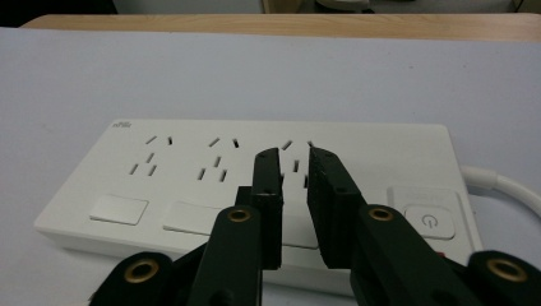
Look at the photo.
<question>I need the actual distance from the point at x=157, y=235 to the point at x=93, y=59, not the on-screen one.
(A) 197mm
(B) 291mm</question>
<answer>B</answer>
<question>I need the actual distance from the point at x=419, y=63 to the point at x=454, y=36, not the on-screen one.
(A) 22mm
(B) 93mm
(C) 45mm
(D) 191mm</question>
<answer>B</answer>
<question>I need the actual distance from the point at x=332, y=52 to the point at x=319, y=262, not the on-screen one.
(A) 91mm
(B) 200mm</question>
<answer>B</answer>
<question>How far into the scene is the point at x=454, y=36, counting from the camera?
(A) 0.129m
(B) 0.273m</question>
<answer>B</answer>
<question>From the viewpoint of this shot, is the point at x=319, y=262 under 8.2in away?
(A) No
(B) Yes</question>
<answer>B</answer>
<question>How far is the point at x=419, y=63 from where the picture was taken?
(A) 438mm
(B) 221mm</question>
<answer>B</answer>
